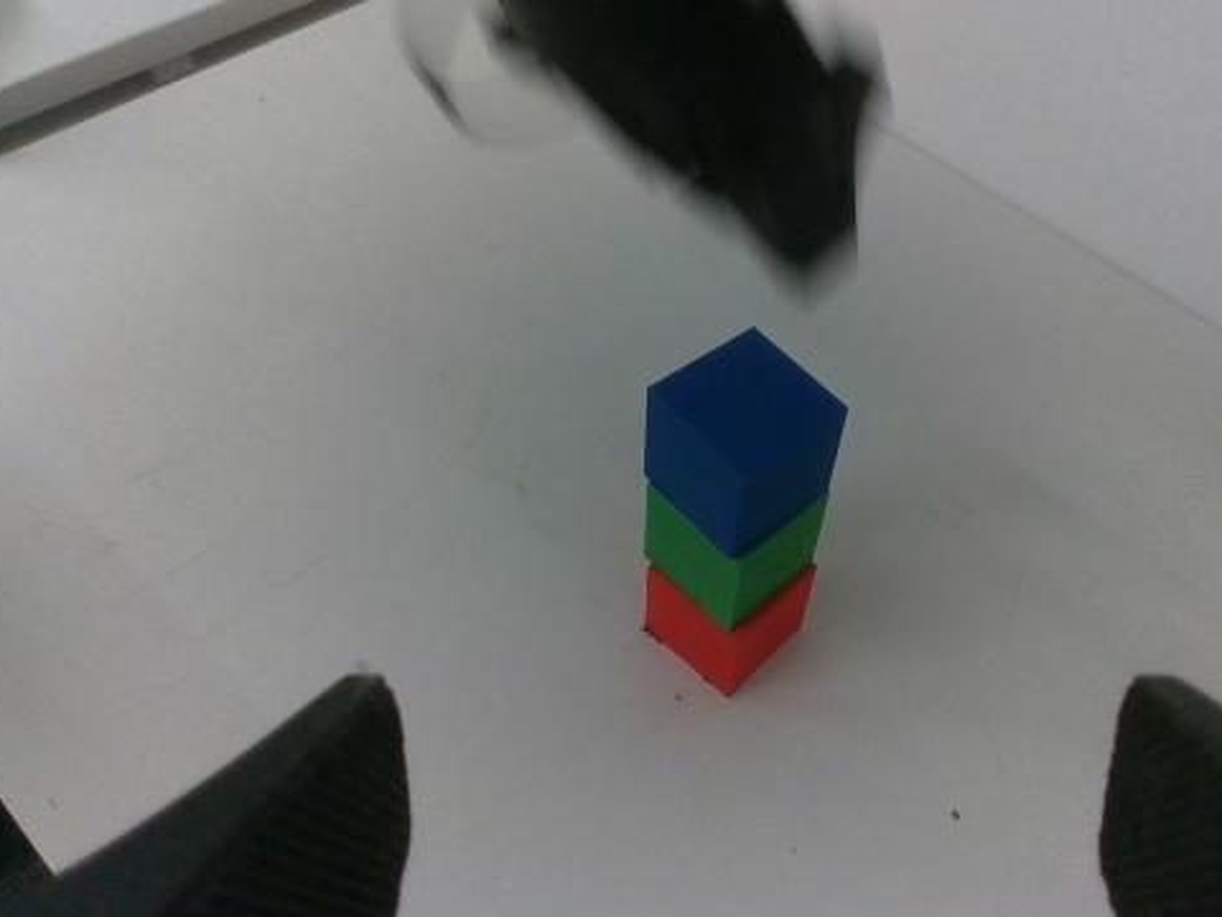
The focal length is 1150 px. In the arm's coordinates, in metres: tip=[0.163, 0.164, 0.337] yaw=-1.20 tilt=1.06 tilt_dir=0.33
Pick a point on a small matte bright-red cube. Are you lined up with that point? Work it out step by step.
Small matte bright-red cube: pixel (726, 653)
Where the gripper would land if lowered vertically: below the image
Gap right in the image ≈ 0.030 m
Gap up in the image ≈ 0.192 m
Image right, in the arm's axes = (cos(yaw), sin(yaw)) = (cos(-1.20), sin(-1.20)) = (0.362, -0.932)
Image up, in the arm's axes = (-sin(yaw), cos(yaw)) = (0.932, 0.362)
Move = gap right × image right + gap up × image up = 0.030 × (0.362, -0.932) + 0.192 × (0.932, 0.362) = (0.190, 0.042) m
Target = tip + move = (0.163, 0.164) + (0.190, 0.042) = (0.353, 0.206) m
Length of the move = √(0.190² + 0.042²) = 0.195 m
Lined up (within 0.02 m)? 0.195 ≥ 0.02, so no
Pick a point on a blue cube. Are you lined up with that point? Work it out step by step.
Blue cube: pixel (742, 429)
Where the gripper would land if lowered vertically: below the image
Gap right in the image ≈ 0.022 m
Gap up in the image ≈ 0.207 m
Image right, in the arm's axes = (cos(yaw), sin(yaw)) = (cos(-1.20), sin(-1.20)) = (0.362, -0.932)
Image up, in the arm's axes = (-sin(yaw), cos(yaw)) = (0.932, 0.362)
Move = gap right × image right + gap up × image up = 0.022 × (0.362, -0.932) + 0.207 × (0.932, 0.362) = (0.201, 0.054) m
Target = tip + move = (0.163, 0.164) + (0.201, 0.054) = (0.364, 0.218) m
Length of the move = √(0.201² + 0.054²) = 0.208 m
Lined up (within 0.02 m)? 0.208 ≥ 0.02, so no
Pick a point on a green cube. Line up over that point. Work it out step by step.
Green cube: pixel (731, 584)
Where the gripper would land if lowered vertically: below the image
Gap right in the image ≈ 0.026 m
Gap up in the image ≈ 0.191 m
Image right, in the arm's axes = (cos(yaw), sin(yaw)) = (cos(-1.20), sin(-1.20)) = (0.362, -0.932)
Image up, in the arm's axes = (-sin(yaw), cos(yaw)) = (0.932, 0.362)
Move = gap right × image right + gap up × image up = 0.026 × (0.362, -0.932) + 0.191 × (0.932, 0.362) = (0.187, 0.045) m
Target = tip + move = (0.163, 0.164) + (0.187, 0.045) = (0.350, 0.209) m
Length of the move = √(0.187² + 0.045²) = 0.192 m
Already lined up (within 0.02 m)? 0.192 ≥ 0.02, so no
